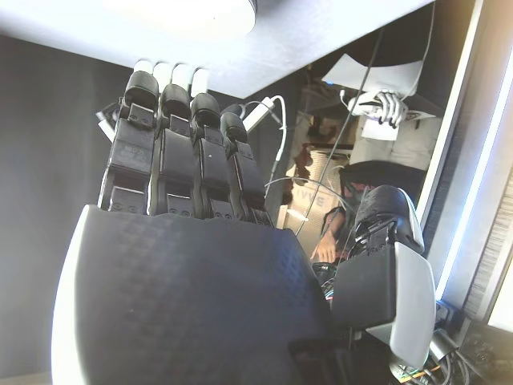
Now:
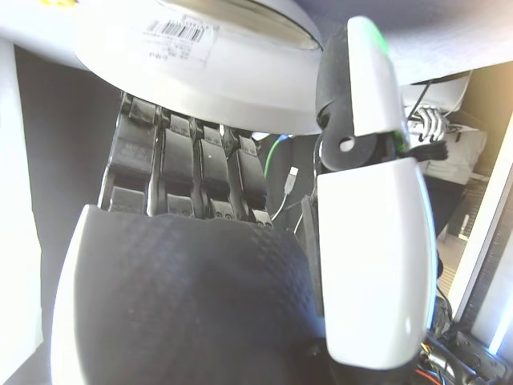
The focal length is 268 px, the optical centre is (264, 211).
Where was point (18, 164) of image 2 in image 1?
out of view
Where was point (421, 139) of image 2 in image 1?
[380, 122]
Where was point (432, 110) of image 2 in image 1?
[390, 94]
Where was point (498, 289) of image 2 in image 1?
[441, 240]
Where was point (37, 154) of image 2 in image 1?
out of view
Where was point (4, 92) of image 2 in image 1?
out of view
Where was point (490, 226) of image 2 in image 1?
[432, 183]
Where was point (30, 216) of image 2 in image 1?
out of view
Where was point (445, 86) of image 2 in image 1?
[400, 70]
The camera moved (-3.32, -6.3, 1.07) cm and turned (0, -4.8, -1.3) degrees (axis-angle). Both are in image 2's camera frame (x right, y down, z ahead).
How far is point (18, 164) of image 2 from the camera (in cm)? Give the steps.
In image 1: out of view, so can't triangulate
Depth by eye ≈ 52.4 cm
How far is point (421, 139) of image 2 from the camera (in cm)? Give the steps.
In image 1: (380, 122)
Lens distortion: small
Corrected for the turn = (380, 122) rotated by (0, 4.8, 1.3) degrees = (410, 121)
Shift in y = 121 − 139 = -18 px
Pixels from centre = 121 − 211 = -90 px
Depth = (focal length × move down − pixels from centre × move ahead) ÷ shift = (268 × (-6.3) − (-90) × 1.07) ÷ (-18) = (-1688.4 − (-96.3)) ÷ (-18) = -1592.1 ÷ (-18) = 88.4 cm
